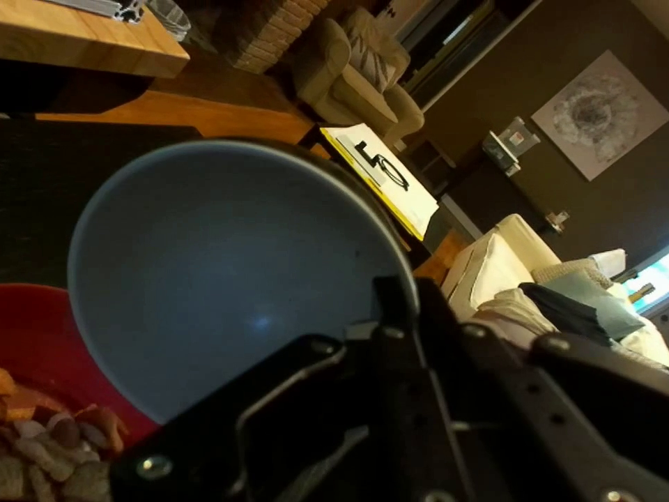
The straight-line distance between the black bowl at <234, 272> and the surface at <555, 315> is 216 cm.
The distance from the surface at <479, 120> to the surface at <486, 82> is 36 cm.
Looking through the camera, the black bowl at <234, 272> is about 20 cm away.
The estimated depth of the surface at <486, 82> from the camera is 501 cm.
The range from the camera to the surface at <555, 315> is 213 cm.
From the viewpoint of this photo, the surface at <479, 120> is 509 cm away.
Measured from the camera, the surface at <644, 232> is 483 cm away.
